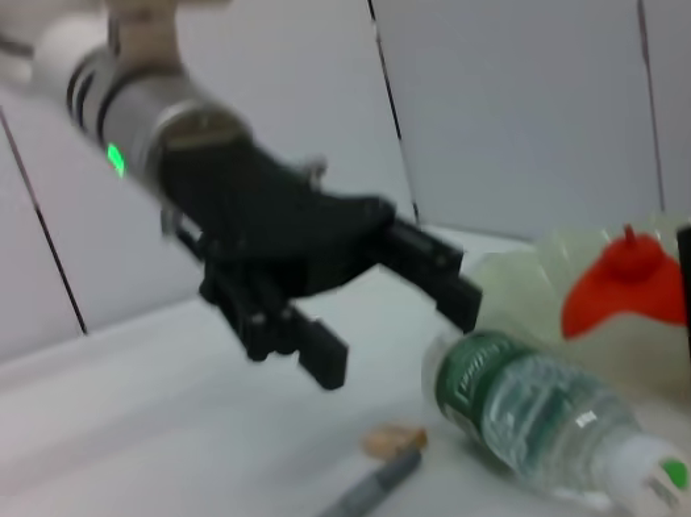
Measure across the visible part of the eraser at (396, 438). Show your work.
Real size ≈ 3.8 cm
Endpoints: (364, 449), (424, 429)
Apparent size = √((424 - 364)² + (449 - 429)²) = 63 px
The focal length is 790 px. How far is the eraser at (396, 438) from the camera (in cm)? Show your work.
Depth = focal length · real size / apparent size = 790 · 3.8 / 63 = 47.7 cm
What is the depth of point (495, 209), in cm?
85.3
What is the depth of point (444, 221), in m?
0.952
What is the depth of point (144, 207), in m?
0.846
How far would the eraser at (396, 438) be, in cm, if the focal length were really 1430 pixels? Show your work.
Depth = focal length · real size / apparent size = 1430 · 3.8 / 63 = 86.3 cm
